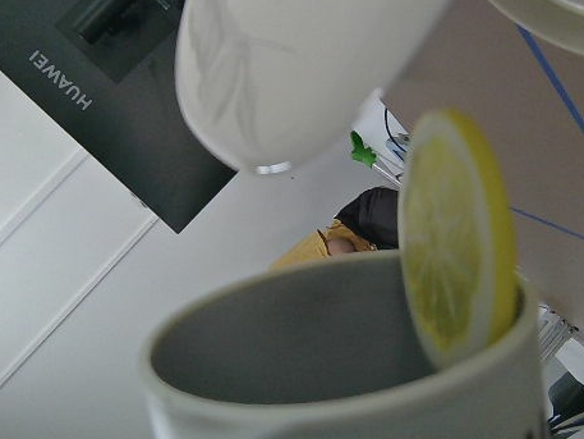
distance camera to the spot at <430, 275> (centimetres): 13.4
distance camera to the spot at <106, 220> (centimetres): 270.4
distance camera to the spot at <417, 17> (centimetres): 8.7
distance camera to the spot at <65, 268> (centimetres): 270.3
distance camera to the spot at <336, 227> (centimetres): 232.8
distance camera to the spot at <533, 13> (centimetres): 18.5
